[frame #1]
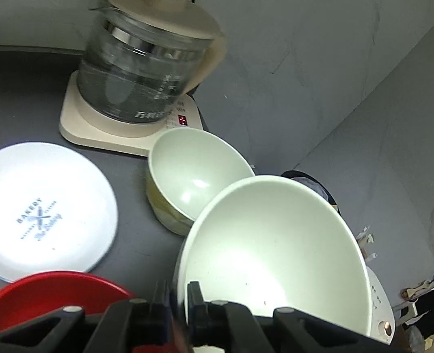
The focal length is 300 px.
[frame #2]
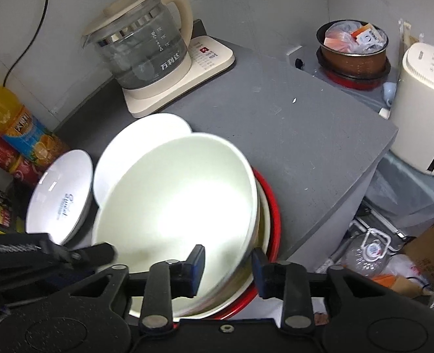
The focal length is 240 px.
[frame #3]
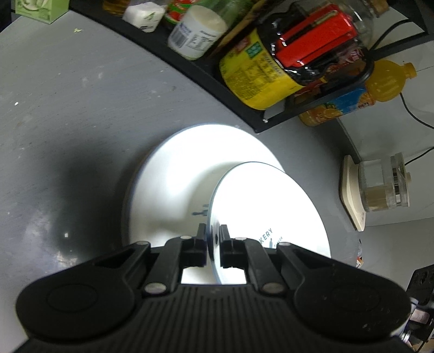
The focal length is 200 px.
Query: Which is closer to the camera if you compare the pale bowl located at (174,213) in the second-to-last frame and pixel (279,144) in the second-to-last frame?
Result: the pale bowl located at (174,213) in the second-to-last frame
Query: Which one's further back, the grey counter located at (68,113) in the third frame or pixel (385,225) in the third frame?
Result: pixel (385,225) in the third frame
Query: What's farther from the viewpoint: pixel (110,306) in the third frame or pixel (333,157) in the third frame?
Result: pixel (333,157) in the third frame
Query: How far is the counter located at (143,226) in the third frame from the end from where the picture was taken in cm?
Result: about 36.3 cm
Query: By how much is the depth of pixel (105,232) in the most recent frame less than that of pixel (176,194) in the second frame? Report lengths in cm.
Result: 4.5 cm
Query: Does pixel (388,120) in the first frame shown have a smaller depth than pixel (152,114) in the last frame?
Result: no
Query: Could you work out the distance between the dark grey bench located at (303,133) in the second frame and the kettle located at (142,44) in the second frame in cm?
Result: about 28.2 cm
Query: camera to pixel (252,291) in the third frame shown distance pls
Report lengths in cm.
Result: about 5.8 cm
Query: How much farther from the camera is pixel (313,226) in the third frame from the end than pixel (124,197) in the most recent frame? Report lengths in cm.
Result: 3.8 cm
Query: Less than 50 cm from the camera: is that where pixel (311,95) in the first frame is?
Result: no
